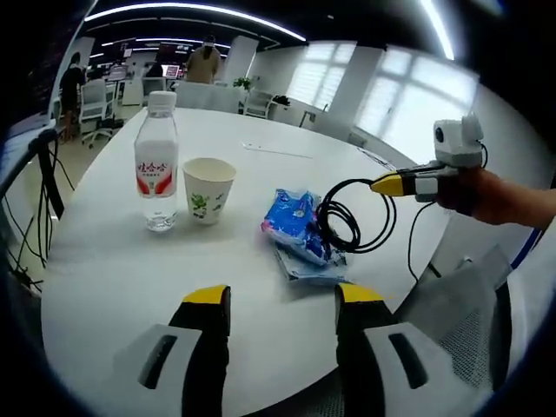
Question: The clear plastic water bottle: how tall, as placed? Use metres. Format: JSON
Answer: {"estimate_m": 0.170}

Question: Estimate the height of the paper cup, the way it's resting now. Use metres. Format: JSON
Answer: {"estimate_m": 0.080}

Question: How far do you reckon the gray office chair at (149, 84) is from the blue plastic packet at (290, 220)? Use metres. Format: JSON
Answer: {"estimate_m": 2.810}

